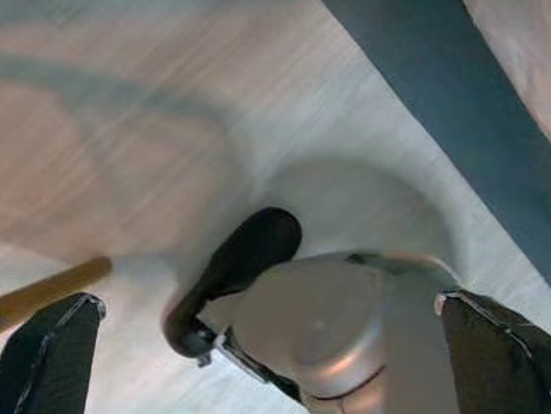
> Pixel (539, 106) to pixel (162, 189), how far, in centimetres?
36.3 cm.
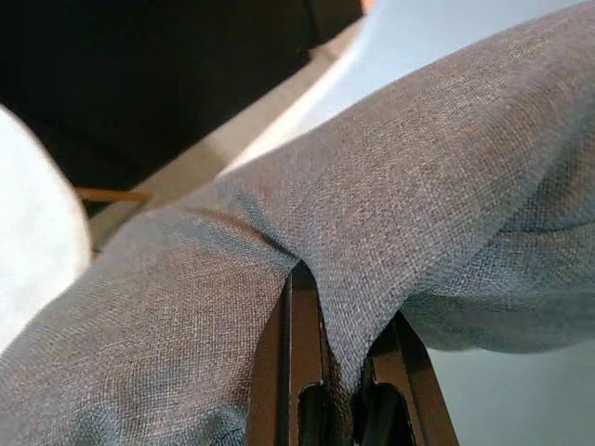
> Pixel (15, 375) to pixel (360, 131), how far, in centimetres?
11.2 cm.
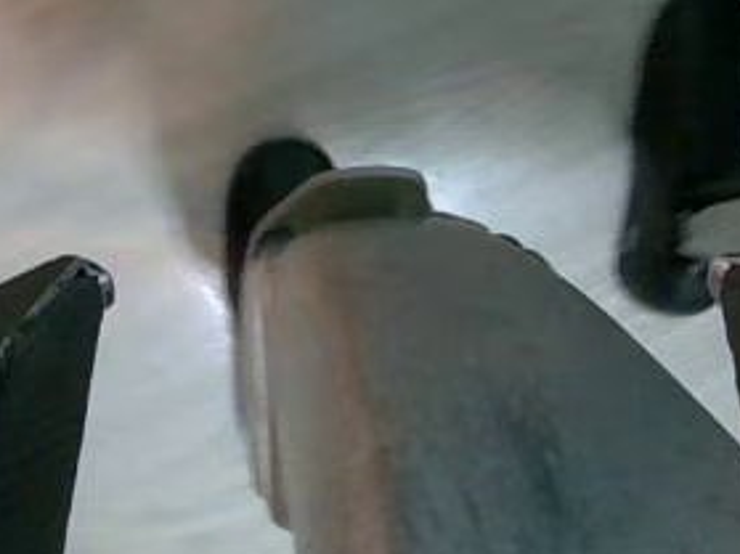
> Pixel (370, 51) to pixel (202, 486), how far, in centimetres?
27.7 cm.
